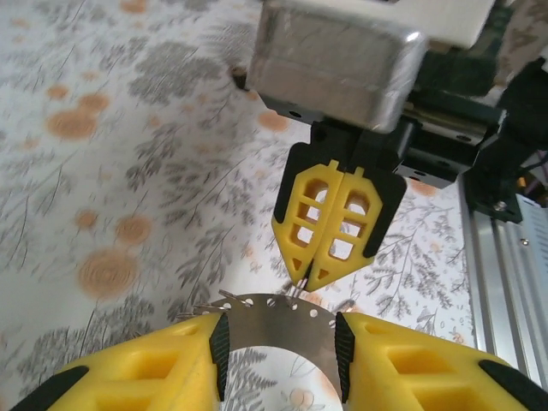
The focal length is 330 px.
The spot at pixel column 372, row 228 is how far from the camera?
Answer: Roughly 14 cm.
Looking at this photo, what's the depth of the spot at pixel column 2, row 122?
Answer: Roughly 31 cm.
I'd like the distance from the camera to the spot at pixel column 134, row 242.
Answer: Roughly 27 cm.
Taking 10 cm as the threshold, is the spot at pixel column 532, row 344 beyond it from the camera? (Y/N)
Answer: Y.
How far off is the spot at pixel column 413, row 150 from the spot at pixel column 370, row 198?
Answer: Roughly 4 cm.
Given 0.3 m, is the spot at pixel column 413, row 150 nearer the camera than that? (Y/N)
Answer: Y.
